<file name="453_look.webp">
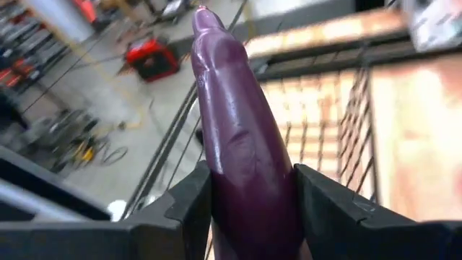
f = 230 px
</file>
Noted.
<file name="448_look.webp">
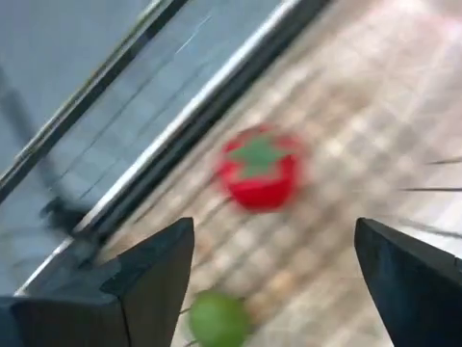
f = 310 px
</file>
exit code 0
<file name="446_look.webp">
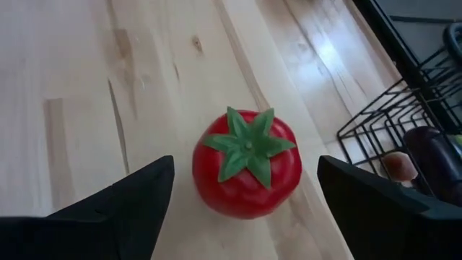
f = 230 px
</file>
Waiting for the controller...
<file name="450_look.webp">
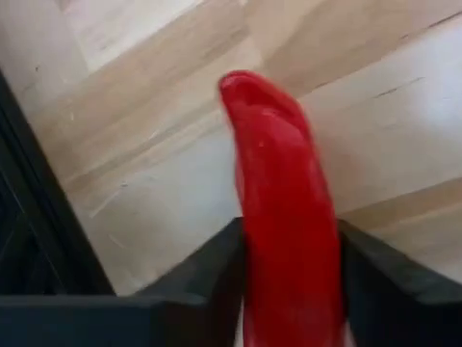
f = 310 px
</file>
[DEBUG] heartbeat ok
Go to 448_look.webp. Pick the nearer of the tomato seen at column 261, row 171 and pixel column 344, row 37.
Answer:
Of the tomato seen at column 261, row 171 and pixel column 344, row 37, the lower depth value goes to the tomato seen at column 261, row 171.
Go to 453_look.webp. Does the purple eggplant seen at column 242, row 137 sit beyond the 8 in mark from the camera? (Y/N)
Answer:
N
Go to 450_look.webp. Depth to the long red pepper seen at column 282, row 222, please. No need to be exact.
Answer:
The long red pepper seen at column 282, row 222 has a depth from the camera of 3 in.
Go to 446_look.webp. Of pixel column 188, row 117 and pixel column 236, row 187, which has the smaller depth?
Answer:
Comparing pixel column 188, row 117 and pixel column 236, row 187, the smaller distance from the camera belongs to pixel column 236, row 187.
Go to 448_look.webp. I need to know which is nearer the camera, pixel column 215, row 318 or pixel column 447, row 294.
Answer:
Comparing pixel column 215, row 318 and pixel column 447, row 294, the smaller distance from the camera belongs to pixel column 447, row 294.
